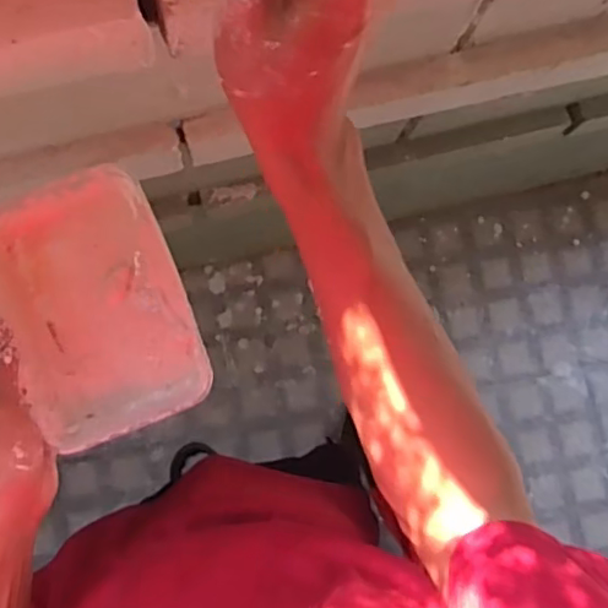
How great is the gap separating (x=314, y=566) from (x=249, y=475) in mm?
151

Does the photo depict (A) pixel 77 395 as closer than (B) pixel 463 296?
Yes

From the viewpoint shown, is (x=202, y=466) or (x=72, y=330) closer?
(x=72, y=330)

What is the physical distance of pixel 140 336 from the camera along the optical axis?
1.542 ft

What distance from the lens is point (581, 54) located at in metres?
0.847

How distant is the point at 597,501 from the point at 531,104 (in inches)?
37.94

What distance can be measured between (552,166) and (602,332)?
15.81 inches

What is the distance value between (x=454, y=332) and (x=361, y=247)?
4.290 feet

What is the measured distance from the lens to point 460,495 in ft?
1.258

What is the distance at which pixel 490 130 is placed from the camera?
1.072 m

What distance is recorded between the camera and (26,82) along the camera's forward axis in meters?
0.523

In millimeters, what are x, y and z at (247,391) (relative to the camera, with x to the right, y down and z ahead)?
(-125, 188, 1517)

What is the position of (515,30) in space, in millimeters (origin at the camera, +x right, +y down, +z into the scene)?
(233, -304, 777)

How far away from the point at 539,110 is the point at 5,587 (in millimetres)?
986

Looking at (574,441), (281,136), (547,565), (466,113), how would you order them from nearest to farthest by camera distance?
(281,136) < (547,565) < (466,113) < (574,441)

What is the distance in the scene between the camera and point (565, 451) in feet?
5.272

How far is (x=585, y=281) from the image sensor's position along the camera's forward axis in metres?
1.684

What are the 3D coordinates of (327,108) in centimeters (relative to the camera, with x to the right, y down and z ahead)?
(1.0, -8.4, 29.6)

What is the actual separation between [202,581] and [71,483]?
1110mm

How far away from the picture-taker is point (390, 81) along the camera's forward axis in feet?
2.666

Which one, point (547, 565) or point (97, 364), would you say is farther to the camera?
point (97, 364)

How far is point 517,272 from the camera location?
166.4cm

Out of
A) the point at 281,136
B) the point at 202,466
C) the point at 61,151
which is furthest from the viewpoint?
the point at 61,151
